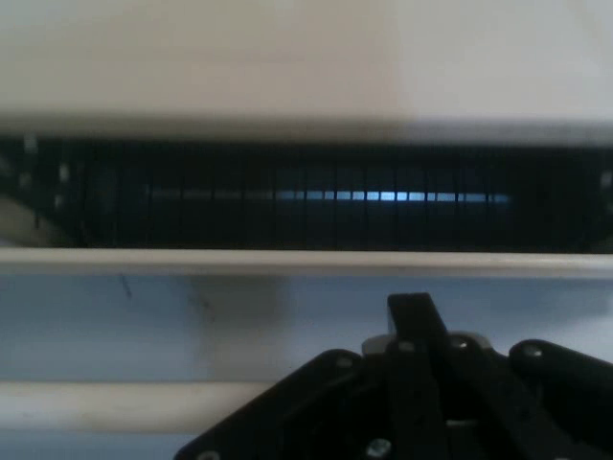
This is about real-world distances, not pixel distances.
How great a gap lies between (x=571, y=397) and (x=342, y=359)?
0.167ft

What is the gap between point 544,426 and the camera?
0.099 m

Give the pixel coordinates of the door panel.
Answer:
(286, 315)

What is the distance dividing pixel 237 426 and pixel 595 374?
78mm

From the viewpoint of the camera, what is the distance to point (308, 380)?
124 millimetres

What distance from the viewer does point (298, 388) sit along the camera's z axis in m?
0.121

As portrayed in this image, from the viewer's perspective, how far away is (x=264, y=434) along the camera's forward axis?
106 mm

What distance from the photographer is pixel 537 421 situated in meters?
0.101

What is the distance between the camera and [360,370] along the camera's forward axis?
0.128m

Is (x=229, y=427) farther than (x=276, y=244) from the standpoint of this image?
No

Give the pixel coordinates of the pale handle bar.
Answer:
(115,406)

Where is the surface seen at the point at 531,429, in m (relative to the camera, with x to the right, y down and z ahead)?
(0.038, 0.034, 0.099)

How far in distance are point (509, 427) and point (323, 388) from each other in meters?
0.037

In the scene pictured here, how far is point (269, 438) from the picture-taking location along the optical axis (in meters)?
0.105

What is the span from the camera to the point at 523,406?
0.105 m

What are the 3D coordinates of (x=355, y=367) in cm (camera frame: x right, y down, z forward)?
(1.1, 3.1, 12.8)
